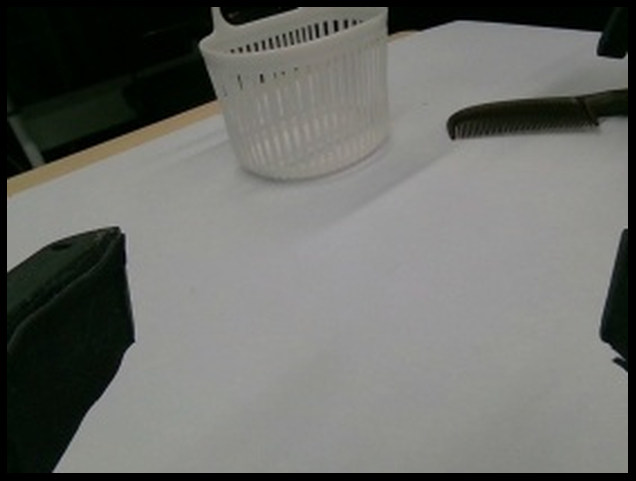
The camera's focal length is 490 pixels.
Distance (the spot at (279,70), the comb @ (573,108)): 9.2 inches
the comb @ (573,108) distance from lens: 14.6 inches
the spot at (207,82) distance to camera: 52.6 inches
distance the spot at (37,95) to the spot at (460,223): 63.3 inches
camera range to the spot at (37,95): 59.4 inches
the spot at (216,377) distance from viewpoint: 8.4 inches
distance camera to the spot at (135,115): 59.1 inches
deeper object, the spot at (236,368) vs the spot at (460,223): the spot at (460,223)
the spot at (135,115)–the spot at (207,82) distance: 12.2 inches
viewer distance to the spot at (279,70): 11.9 inches
